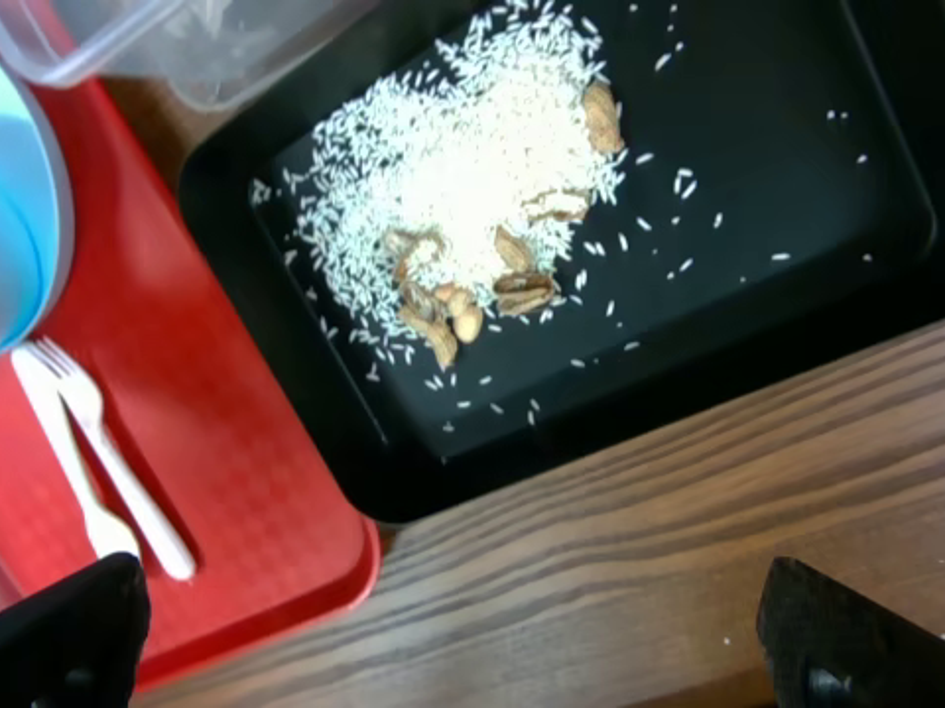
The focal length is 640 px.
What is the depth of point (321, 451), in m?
0.288
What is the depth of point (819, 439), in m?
0.267
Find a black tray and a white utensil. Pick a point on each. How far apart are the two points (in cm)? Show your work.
Black tray: at (902, 227), depth ≈ 23.5 cm
White utensil: at (79, 392), depth ≈ 35.8 cm
Gap in the image plane ≈ 38.4 cm
Depth gap = 35.8 - 23.5 = 12.3 cm
Straight-line distance = √(gap in the image plane² + depth gap²) = √(38.4² + 12.3²) = 40.3 cm
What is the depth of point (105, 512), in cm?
37.4
